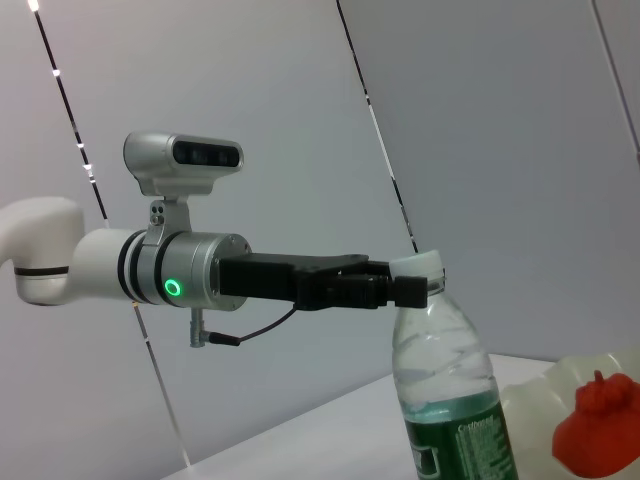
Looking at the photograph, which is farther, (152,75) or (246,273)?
(152,75)

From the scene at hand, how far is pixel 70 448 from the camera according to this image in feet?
2.499

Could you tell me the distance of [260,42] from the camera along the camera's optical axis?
33.92 inches

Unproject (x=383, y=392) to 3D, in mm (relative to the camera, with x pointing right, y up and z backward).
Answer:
(76, -204, -818)

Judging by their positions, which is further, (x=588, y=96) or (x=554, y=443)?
(x=588, y=96)

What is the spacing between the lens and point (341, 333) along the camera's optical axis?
879 mm

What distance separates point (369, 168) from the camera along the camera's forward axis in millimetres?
903

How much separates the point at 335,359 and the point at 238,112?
37.7 centimetres

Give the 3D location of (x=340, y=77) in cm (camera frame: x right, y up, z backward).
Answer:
(2.0, 24.2, -89.6)

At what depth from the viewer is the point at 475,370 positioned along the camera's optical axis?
1.187ft

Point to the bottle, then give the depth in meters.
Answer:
(447,401), 0.354 meters

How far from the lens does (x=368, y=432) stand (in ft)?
2.258

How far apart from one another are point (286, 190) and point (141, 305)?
0.826 ft

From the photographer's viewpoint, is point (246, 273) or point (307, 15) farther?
point (307, 15)

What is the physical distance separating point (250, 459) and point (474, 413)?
0.442m

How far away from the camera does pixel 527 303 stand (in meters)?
0.735

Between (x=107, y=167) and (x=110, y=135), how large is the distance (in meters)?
0.042

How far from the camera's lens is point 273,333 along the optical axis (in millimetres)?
850
